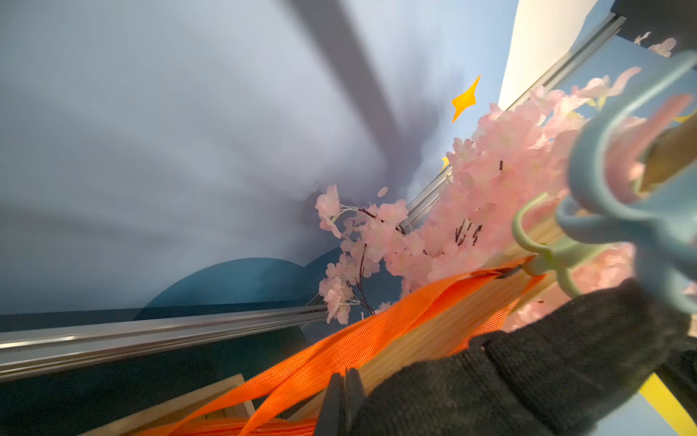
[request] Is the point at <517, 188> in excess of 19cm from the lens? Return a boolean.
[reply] true
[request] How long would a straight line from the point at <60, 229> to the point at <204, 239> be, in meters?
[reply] 0.119m
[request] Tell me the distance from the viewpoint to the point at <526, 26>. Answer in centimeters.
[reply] 35.9cm
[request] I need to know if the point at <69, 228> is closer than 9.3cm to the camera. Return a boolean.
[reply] false
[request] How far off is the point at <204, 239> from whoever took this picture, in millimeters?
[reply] 303mm
